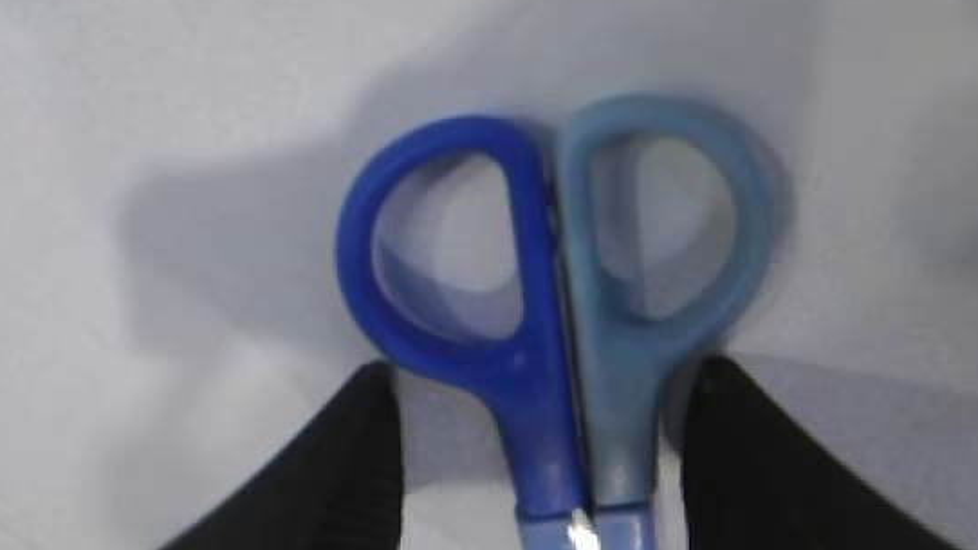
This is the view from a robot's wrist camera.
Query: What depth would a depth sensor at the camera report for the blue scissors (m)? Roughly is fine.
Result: 0.12 m
